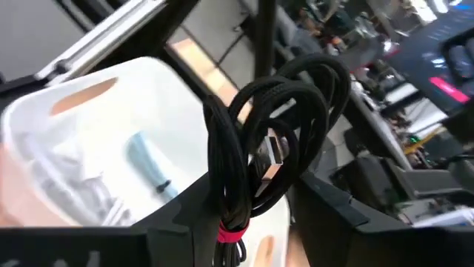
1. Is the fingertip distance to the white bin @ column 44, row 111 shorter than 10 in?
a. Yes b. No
a
